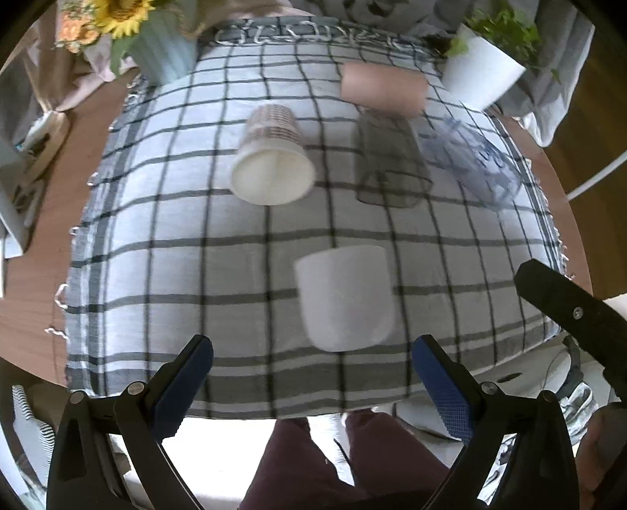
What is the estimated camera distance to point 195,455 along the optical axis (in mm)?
639

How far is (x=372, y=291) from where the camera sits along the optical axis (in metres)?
0.155

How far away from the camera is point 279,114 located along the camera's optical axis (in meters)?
0.198

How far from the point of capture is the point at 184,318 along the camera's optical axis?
0.189 m

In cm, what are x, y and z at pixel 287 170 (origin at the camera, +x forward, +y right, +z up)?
(19.4, -2.1, 6.9)

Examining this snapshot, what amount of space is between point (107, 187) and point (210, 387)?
10.31 inches

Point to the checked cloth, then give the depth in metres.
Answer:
(175, 243), 0.208 metres

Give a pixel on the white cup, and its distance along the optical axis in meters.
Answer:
[345,298], 0.153 meters

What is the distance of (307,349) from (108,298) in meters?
0.205

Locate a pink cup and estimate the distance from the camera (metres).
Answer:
(384, 89), 0.247 metres

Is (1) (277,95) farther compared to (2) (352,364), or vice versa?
(1) (277,95)

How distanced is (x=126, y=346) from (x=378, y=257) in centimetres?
23.4

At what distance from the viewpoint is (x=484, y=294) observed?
22.3cm

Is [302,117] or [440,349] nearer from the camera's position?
[440,349]

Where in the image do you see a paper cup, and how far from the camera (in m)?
(273, 157), 0.180 m

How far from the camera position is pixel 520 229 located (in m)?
0.260

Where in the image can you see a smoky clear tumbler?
(390, 163)

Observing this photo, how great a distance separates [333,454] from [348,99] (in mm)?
1064

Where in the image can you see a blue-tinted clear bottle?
[470, 163]

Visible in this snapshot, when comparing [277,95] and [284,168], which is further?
[277,95]

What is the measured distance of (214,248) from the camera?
0.691 feet

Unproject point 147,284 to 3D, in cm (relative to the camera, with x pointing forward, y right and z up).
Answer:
(19.3, -15.6, -2.6)

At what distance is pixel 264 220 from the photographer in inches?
8.81
